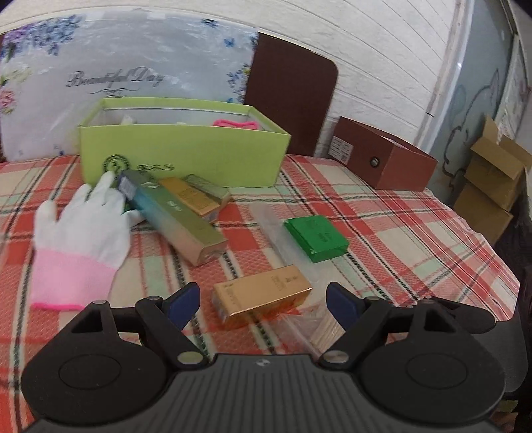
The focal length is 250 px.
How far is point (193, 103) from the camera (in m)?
0.382
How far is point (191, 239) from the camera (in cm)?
20.9
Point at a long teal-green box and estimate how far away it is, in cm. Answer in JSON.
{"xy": [172, 216], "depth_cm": 21.8}
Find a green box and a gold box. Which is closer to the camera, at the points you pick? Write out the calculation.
Green box: pixel (315, 238), depth ≈ 27.5 cm
Gold box: pixel (261, 296), depth ≈ 18.5 cm
Depths: 18.5 < 27.5
Answer: gold box
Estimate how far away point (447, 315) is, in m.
0.072
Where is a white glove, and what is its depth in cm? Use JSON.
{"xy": [79, 233], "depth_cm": 17.9}
